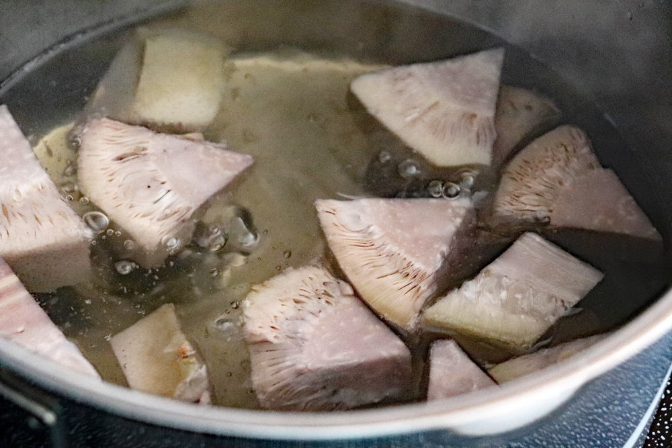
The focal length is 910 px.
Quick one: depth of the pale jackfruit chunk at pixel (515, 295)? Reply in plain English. In camera coordinates, the pale jackfruit chunk at pixel (515, 295) has a depth of 28.2 centimetres.
